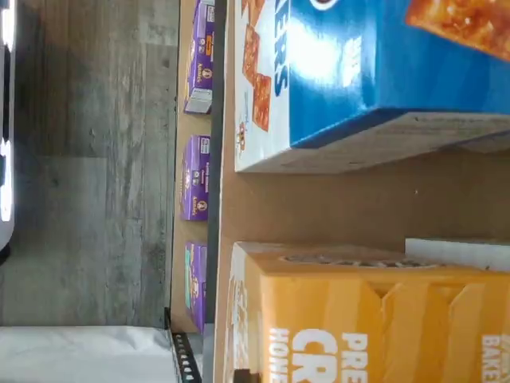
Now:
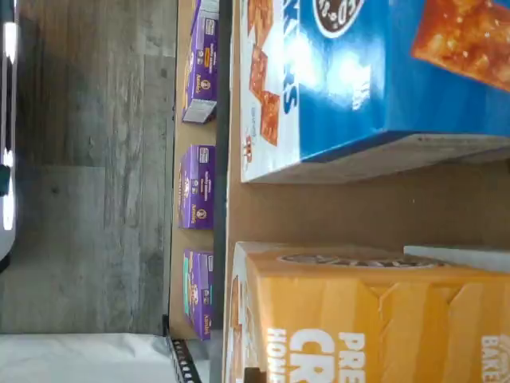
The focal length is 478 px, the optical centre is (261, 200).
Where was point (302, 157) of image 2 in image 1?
[292, 142]
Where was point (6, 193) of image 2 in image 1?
[3, 183]
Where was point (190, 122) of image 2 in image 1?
[191, 112]
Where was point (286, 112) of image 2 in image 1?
[277, 95]
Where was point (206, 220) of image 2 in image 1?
[207, 212]
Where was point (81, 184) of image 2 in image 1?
[82, 175]
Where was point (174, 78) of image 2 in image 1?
[176, 68]
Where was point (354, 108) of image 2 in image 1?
[344, 85]
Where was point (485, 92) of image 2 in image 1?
[489, 63]
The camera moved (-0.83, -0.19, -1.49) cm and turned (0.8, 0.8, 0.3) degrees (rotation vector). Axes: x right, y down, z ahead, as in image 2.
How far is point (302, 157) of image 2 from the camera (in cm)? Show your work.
Same point in image 1: (292, 142)
Lens distortion: small
Without the rotation = (292, 142) rotated by (-0.8, -0.8, -0.3) degrees = (285, 149)
Shift in x = 285 - 302 = -17 px
Pixels from centre = 285 - 261 = 24 px
Depth = (focal length × move right - pixels from centre × move ahead) / shift = (478 × (-0.83) - 24 × (-1.49)) / (-17) = (-396.74 - (-35.76)) / (-17) = -360.98 / (-17) = 21.2 cm
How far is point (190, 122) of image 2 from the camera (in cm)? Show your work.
Same point in image 1: (191, 112)
Lens distortion: small
Without the rotation = (191, 112) rotated by (-0.8, -0.8, -0.3) degrees = (184, 119)
Shift in x = 184 - 190 = -6 px, too small to triangulate
Depth by eye ≈ 97.7 cm
